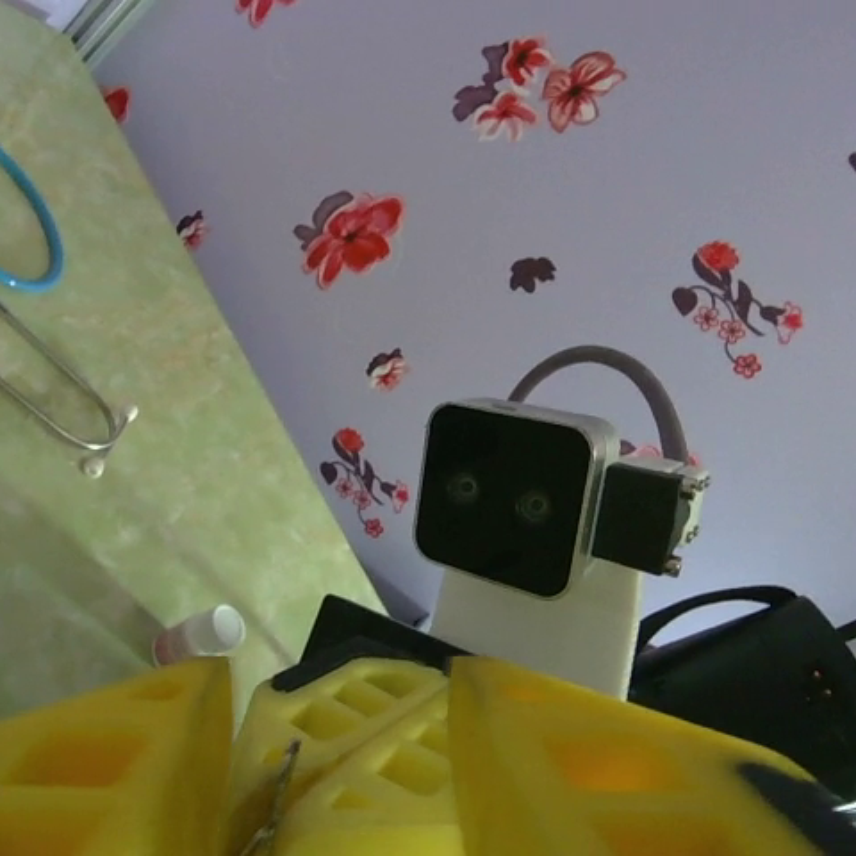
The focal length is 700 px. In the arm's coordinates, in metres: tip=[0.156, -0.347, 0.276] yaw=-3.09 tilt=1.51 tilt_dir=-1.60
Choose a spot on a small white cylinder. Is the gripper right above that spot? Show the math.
Small white cylinder: pixel (198, 633)
Going straight down, the gripper lands: left of the image
Gap right in the image ≈ 0.135 m
Gap up in the image ≈ 0.190 m
Image right, in the arm's axes = (cos(yaw), sin(yaw)) = (cos(-3.09), sin(-3.09)) = (-0.999, -0.052)
Image up, in the arm's axes = (-sin(yaw), cos(yaw)) = (0.052, -0.999)
Move = gap right · image right + gap up · image up = 0.135 · (-0.999, -0.052) + 0.190 · (0.052, -0.999) = (-0.125, -0.197) m
Goal = tip + move = (0.156, -0.347) + (-0.125, -0.197) = (0.031, -0.544) m
Distance to move = √((-0.125)² + (-0.197)²) = 0.233 m
Lined up (within 0.02 m)? 0.233 ≥ 0.02, so no
